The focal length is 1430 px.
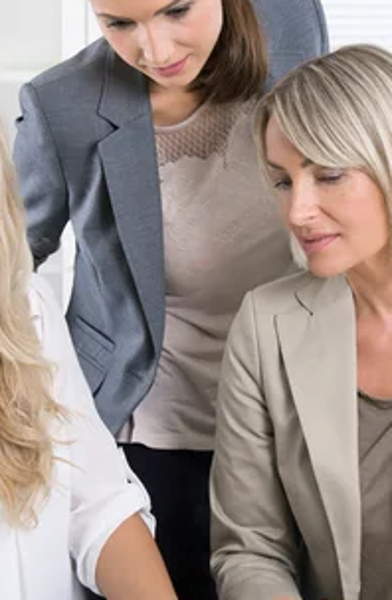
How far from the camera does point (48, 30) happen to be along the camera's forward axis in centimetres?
361

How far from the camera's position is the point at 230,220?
6.67ft

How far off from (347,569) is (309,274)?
0.39 meters

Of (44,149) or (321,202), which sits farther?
(44,149)

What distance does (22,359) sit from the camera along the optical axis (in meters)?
1.70

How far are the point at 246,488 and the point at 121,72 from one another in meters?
0.62

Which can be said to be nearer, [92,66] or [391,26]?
[92,66]

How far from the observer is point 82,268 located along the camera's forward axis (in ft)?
7.12

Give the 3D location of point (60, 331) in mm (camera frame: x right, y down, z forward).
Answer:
(-173, 40, 1825)

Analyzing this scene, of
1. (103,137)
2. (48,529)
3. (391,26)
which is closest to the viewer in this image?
(48,529)

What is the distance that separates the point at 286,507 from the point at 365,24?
2.41 m

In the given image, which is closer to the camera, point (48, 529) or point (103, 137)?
point (48, 529)

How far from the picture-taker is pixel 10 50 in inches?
142

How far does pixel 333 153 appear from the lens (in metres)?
1.70

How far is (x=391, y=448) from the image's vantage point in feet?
5.85

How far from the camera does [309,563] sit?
6.08 feet

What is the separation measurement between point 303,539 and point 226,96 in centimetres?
61

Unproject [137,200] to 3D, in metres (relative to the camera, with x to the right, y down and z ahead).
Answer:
(-0.08, -0.14, 2.00)

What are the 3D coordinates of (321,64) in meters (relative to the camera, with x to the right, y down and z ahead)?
(0.15, -0.29, 1.75)

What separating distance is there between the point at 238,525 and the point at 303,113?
0.52 meters

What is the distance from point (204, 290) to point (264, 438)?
1.03 ft

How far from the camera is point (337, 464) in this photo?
1746 mm

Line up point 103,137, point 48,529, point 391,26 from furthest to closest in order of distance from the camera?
1. point 391,26
2. point 103,137
3. point 48,529
